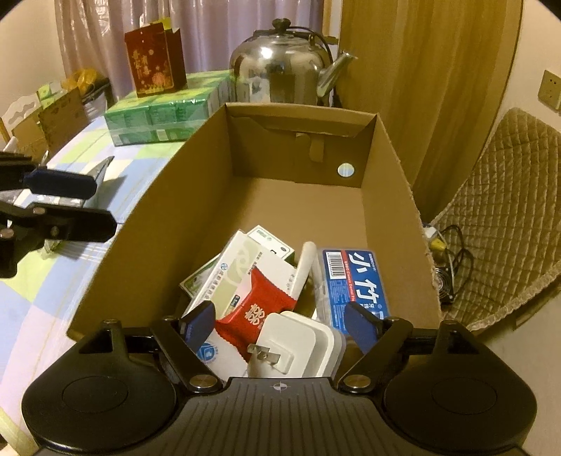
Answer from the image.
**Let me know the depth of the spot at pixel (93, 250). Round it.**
31 centimetres

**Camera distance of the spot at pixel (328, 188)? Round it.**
39 centimetres

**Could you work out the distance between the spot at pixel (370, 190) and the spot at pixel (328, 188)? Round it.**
8 centimetres

